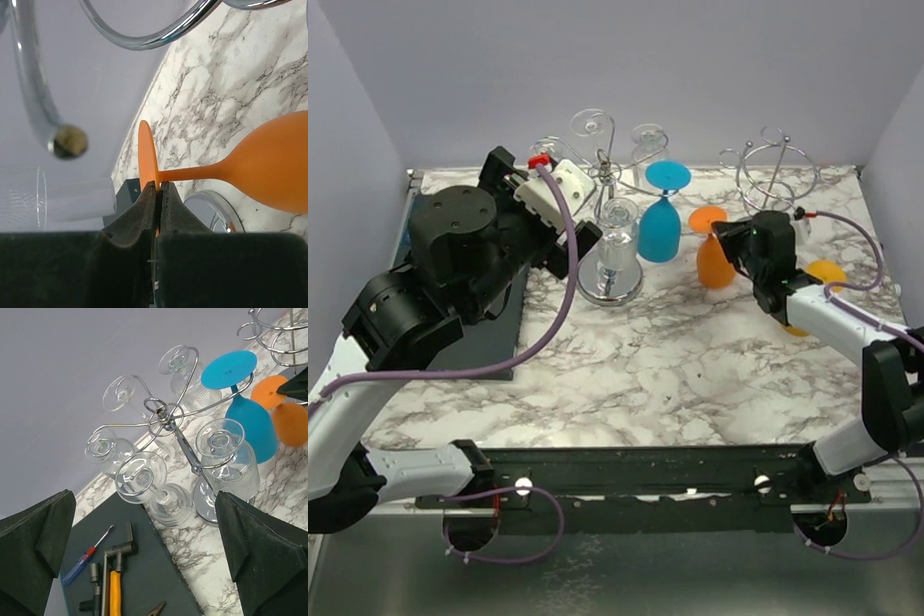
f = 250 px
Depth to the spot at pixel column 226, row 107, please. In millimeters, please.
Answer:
338mm
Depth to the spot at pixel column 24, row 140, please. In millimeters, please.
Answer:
624mm
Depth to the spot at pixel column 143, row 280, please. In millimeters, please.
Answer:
61mm
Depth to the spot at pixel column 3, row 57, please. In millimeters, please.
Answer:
431mm
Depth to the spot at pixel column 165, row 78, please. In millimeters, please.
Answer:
487mm
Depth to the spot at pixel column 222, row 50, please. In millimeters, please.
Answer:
340mm
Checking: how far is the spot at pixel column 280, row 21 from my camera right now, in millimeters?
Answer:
256mm
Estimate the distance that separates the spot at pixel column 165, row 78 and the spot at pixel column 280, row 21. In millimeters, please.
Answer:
256mm
